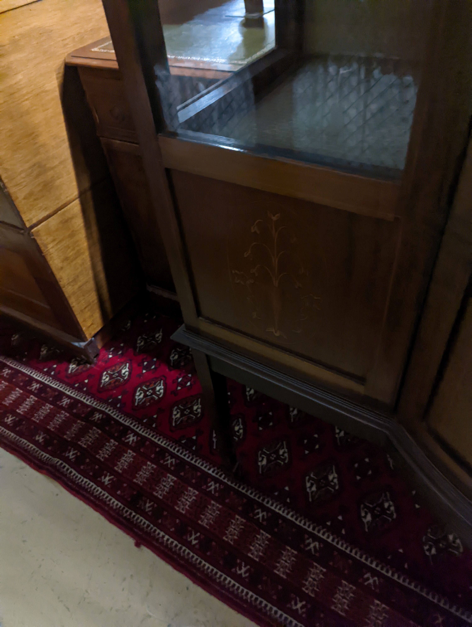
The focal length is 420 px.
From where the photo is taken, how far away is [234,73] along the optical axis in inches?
25.2

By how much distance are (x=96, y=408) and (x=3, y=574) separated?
1.68ft

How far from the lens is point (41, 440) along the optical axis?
4.50 feet

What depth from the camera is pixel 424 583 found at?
99 centimetres

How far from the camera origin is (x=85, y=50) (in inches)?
45.1

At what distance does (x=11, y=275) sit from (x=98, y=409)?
1.87 ft

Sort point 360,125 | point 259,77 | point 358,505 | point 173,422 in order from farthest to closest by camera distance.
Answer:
1. point 173,422
2. point 358,505
3. point 259,77
4. point 360,125

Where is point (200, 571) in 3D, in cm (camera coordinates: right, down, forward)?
(-9, 66, 106)

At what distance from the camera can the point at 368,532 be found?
1.09 meters

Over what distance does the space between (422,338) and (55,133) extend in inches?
44.5

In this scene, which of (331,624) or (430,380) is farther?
(331,624)

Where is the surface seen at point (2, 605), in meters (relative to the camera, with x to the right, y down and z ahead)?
(-0.60, 0.75, 1.07)

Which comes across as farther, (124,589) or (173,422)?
(173,422)

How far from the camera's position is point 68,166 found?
126 centimetres

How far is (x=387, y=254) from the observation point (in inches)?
19.1

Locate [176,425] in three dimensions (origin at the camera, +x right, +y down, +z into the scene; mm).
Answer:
(-194, 366, 1367)

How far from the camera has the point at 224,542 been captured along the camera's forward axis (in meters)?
1.10

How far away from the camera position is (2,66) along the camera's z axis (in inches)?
39.8

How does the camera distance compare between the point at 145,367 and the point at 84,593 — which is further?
the point at 145,367

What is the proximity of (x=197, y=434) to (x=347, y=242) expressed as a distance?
38.9 inches

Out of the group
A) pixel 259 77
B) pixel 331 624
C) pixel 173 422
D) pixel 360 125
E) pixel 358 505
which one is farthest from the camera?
pixel 173 422

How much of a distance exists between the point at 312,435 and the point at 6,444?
1.00 metres

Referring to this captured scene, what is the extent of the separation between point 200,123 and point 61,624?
1178 mm
